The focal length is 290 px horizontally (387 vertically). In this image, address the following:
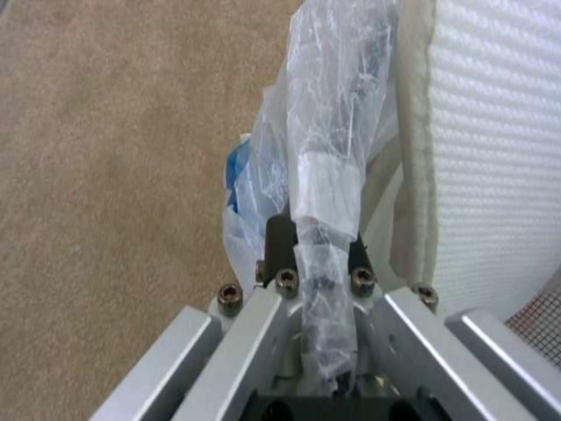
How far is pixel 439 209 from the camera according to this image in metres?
0.13

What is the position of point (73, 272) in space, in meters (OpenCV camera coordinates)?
(-0.272, 0.060, 0.373)

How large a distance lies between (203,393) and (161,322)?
0.36 metres

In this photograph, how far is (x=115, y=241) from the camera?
15.55 inches

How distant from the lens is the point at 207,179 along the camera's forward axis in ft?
1.48

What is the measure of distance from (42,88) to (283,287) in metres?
0.53

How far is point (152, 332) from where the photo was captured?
374 mm

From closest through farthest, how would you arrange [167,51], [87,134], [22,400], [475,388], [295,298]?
[475,388] < [295,298] < [22,400] < [87,134] < [167,51]

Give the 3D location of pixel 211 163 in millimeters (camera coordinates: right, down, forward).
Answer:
(-110, -60, 461)

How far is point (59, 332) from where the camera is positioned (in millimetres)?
350

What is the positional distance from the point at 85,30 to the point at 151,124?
18.0cm

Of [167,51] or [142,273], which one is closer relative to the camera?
[142,273]

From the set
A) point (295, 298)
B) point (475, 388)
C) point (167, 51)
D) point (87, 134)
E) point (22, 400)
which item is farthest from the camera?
point (167, 51)

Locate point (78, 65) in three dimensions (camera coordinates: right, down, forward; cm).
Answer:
(-32.9, -18.0, 45.9)

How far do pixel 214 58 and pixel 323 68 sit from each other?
1.517ft

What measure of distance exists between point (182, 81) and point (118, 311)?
0.30 metres

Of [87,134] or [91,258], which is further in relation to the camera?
[87,134]

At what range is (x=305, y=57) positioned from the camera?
11.4 cm

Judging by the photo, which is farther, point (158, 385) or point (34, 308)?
point (34, 308)

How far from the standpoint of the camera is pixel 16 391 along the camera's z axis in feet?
1.07

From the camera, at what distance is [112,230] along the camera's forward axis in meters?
0.40

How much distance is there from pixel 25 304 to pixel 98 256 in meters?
0.09

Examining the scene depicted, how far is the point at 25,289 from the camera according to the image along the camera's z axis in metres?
0.35
